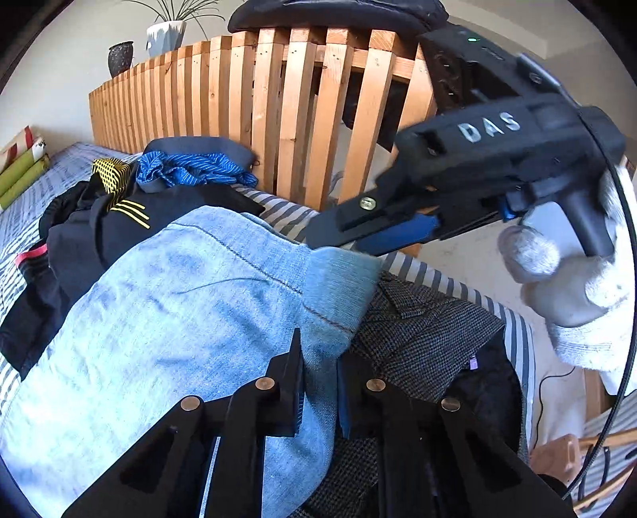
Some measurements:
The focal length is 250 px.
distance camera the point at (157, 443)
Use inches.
That's 1.8 in.
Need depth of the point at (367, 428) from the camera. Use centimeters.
6.5 cm from the camera.
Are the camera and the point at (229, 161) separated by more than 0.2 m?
yes
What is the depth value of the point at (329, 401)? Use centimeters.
Around 9.7 cm.
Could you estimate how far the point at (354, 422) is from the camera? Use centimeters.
6.6 cm or so.
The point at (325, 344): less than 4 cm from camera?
no
